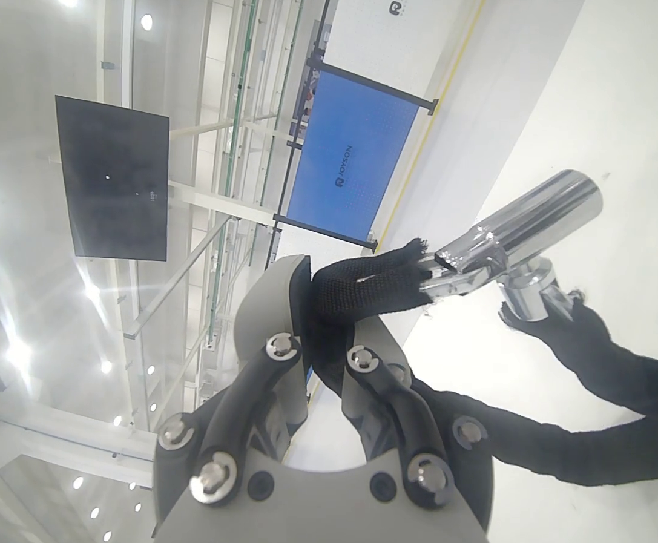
Input: How far away from the viewer does the spot at pixel [501, 542] sit (m)?
Output: Roughly 0.25 meters.
Input: What's the length of the vector from the spot at pixel [501, 542] to the spot at pixel [506, 143] (m)?
Output: Roughly 1.79 meters.
Input: how far between the spot at pixel [287, 214] and the spot at pixel [466, 20]
[m]
Output: Roughly 2.41 meters.
